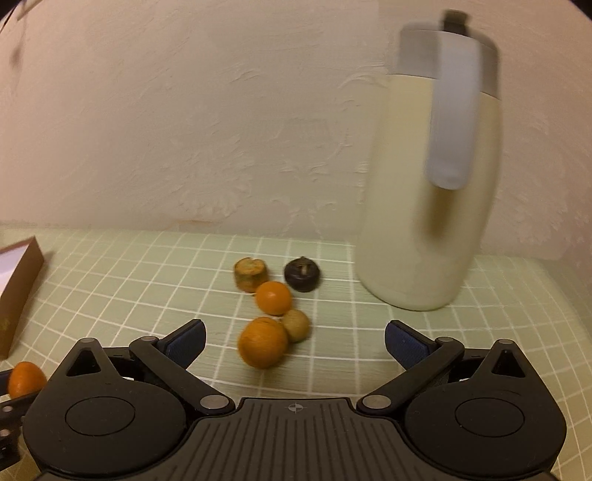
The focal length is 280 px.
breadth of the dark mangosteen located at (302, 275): 4 centimetres
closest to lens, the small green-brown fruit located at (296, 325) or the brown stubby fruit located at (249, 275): The small green-brown fruit
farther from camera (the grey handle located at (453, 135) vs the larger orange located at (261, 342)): The larger orange
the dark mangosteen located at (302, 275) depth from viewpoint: 28 centimetres
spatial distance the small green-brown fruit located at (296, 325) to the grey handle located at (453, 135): 18 centimetres
